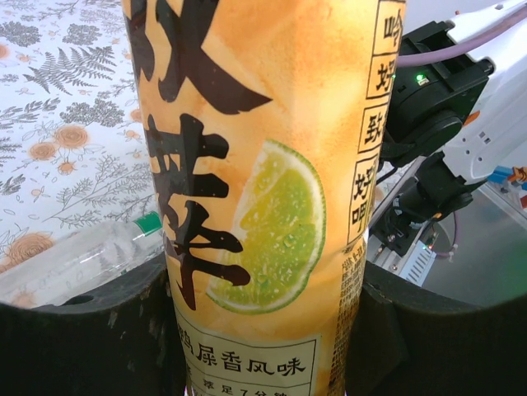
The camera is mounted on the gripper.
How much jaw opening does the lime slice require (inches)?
About 0.8 inches.

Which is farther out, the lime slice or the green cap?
It would be the green cap.

